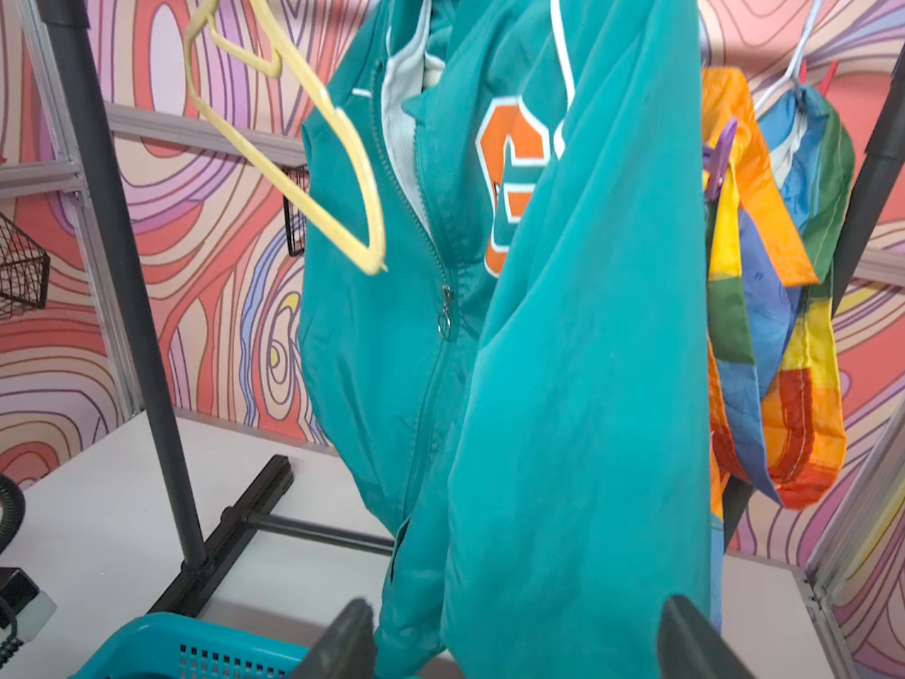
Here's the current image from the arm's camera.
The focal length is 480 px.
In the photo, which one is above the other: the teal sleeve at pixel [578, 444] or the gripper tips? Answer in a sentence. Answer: In the photo, the teal sleeve at pixel [578, 444] is above the gripper tips.
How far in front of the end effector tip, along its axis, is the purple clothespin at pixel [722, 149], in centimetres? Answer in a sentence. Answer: The forward distance from the fingertips along the approach axis to the purple clothespin at pixel [722, 149] is 18.0 centimetres.
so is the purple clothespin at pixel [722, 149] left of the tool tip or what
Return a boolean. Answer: False
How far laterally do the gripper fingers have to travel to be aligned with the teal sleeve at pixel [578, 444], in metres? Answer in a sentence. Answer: The lateral move that lines the hand up with the teal sleeve at pixel [578, 444] is 0.026 metres to the right.
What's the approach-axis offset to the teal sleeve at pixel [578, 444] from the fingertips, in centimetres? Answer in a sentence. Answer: The approach-axis offset between the TCP and the teal sleeve at pixel [578, 444] is 10.4 centimetres.
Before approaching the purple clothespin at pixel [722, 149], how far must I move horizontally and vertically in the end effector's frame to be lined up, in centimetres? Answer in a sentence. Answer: Aligning the claw with the purple clothespin at pixel [722, 149] in the gripper's frame takes 9.6 centimetres to the right and 6.8 centimetres up.
